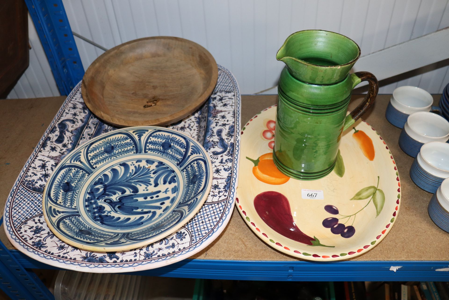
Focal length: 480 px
Range to the blue and white oval platter near 127,188? -> 96.6 cm
Which one is farther, camera-wise: the wooden bowl near 150,81 or the cream painted plate? -> The wooden bowl
The cream painted plate less wide than 65 cm? -> Yes
The green glazed jug — how wide is it in reality? -> 16.3 cm
Tell me how long the green glazed jug is, end to end. -> 27.4 cm
